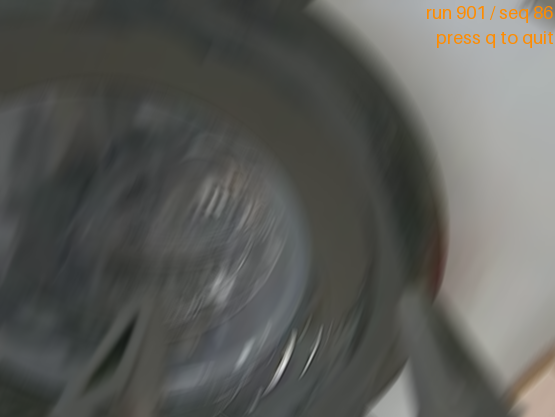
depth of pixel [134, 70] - 37.9 cm
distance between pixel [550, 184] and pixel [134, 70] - 36.1 cm
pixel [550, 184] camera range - 50.0 cm
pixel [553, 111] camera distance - 46.5 cm
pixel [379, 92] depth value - 38.6 cm
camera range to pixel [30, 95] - 38.9 cm
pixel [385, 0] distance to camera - 40.2 cm
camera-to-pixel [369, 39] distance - 41.4 cm
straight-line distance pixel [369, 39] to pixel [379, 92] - 5.0 cm
